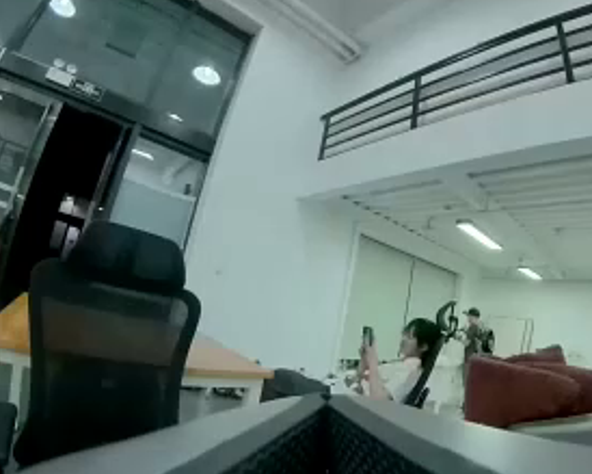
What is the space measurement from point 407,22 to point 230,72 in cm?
247.9

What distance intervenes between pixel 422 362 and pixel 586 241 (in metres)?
3.933

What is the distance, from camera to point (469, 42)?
281.1cm

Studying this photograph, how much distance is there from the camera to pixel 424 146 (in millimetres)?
2733

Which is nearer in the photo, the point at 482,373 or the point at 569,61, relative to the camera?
the point at 482,373

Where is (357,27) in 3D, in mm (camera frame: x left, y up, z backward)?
(-845, 3050, -4231)

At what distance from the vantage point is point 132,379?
0.851 meters

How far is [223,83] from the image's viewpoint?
4070 mm

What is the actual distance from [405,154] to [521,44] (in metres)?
1.473

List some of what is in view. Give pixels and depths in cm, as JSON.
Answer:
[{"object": "chair", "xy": [89, 353], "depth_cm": 79.4}]

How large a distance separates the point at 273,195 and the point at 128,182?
1.649 m

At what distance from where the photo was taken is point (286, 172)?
4100 millimetres

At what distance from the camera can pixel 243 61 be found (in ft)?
13.526

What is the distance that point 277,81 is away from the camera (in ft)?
13.450

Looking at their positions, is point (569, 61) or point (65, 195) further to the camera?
point (65, 195)

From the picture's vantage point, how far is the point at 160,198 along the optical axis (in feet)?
11.571

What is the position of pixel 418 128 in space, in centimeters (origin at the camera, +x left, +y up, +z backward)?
(-112.2, 101.4, -283.6)

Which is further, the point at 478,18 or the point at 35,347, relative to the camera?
the point at 478,18
